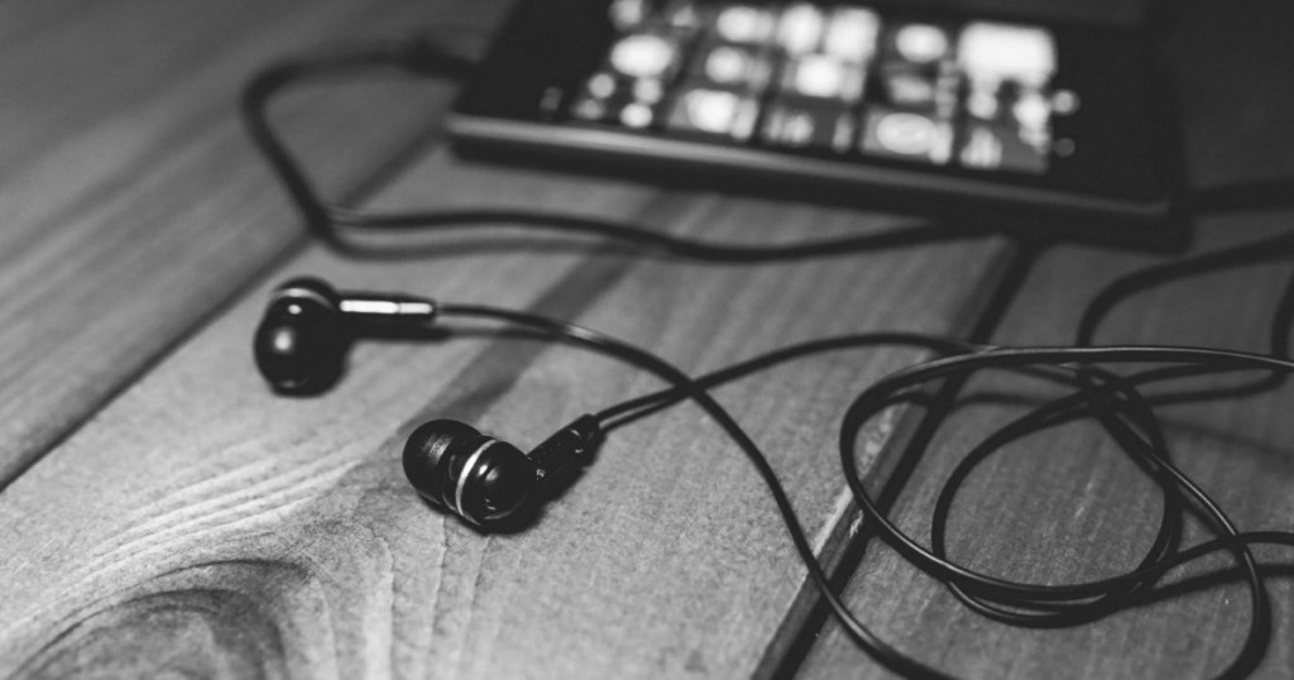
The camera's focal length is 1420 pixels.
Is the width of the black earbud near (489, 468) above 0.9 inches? no
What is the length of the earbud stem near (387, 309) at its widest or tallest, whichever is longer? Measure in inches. approx. 0.5 inches
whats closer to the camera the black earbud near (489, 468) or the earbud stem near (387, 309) the black earbud
